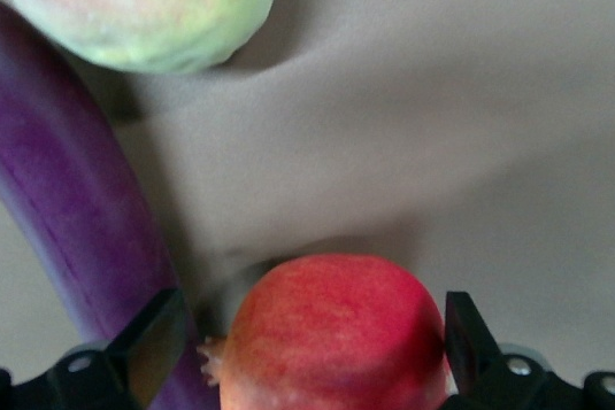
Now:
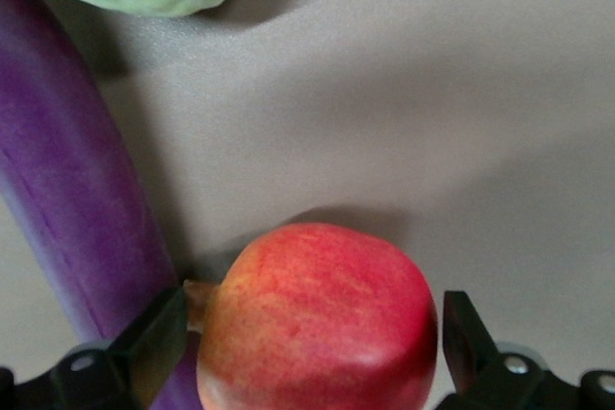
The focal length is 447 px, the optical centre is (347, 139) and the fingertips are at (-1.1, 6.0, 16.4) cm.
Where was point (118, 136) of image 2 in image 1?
[135, 180]
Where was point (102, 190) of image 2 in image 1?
[120, 232]
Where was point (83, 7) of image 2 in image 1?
[102, 69]
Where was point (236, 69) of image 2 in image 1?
[244, 112]
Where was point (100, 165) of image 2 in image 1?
[118, 210]
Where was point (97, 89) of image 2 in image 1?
[114, 137]
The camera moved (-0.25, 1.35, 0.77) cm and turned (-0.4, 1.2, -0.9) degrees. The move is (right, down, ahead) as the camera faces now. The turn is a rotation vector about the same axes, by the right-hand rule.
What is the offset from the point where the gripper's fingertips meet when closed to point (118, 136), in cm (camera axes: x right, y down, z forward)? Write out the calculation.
Match in image 1: (135, 180)
Lens distortion: small
With the camera's turn undone = (135, 180) rotated by (0.4, -1.2, 0.9) degrees = (123, 174)
Parallax in y = 174 - 136 = 38 px
Pixels from centre = 174 - 139 = 35 px
Depth = (focal length * move down - pixels from centre * move ahead) / parallax = (447 * 1.35 - 35 * 0.77) / 38 = (603.45 - 26.95) / 38 = 576.5 / 38 = 15.2 cm
Right of the camera = (x - centre x) * depth / focal length = (118 - 347) * 15.2 / 447 = -7.8 cm
Down from the camera = (y - centre y) * depth / focal length = (136 - 139) * 15.2 / 447 = -0.1 cm
From the fingertips = (right, down, depth) - fingertips = (-7.8, -0.1, 15.2) - (-1.1, 6.0, 16.4) = (-6.7, -6.1, -1.2) cm
Between the fingers? no
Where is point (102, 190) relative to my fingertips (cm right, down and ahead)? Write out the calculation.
Match in image 1: (120, 232)
Lens distortion: small
With the camera's turn undone = (120, 232) rotated by (0.4, -1.2, 0.9) degrees = (107, 226)
Parallax in y = 226 - 190 = 36 px
Pixels from centre = 226 - 139 = 87 px
Depth = (focal length * move down - pixels from centre * move ahead) / parallax = (447 * 1.35 - 87 * 0.77) / 36 = (603.45 - 66.99) / 36 = 536.46 / 36 = 14.9 cm
Right of the camera = (x - centre x) * depth / focal length = (102 - 347) * 14.9 / 447 = -8.2 cm
Down from the camera = (y - centre y) * depth / focal length = (190 - 139) * 14.9 / 447 = 1.7 cm
From the fingertips = (right, down, depth) - fingertips = (-8.2, 1.7, 14.9) - (-1.1, 6.0, 16.4) = (-7.1, -4.3, -1.5) cm
Between the fingers? no
